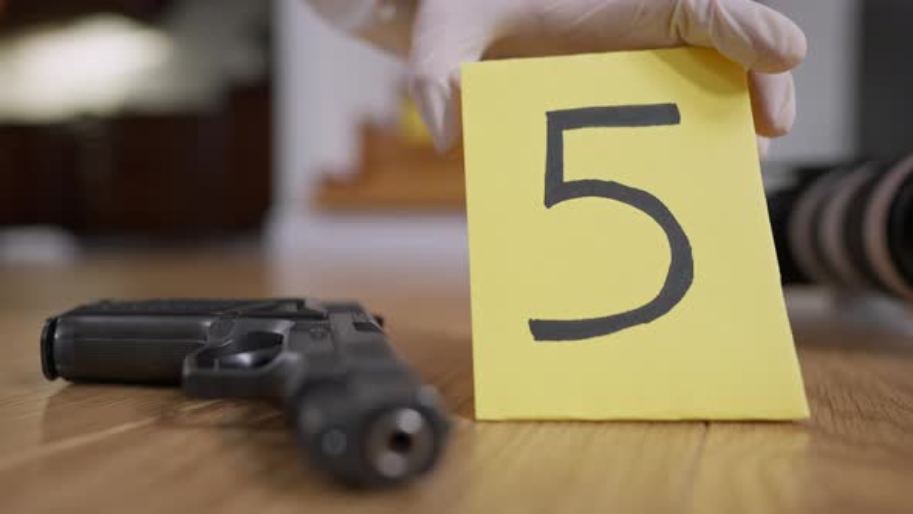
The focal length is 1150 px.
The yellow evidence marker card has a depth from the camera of 502 millimeters.
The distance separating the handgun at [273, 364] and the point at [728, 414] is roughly 192 millimeters.
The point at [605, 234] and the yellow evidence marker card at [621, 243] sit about 8 millimeters from each other.
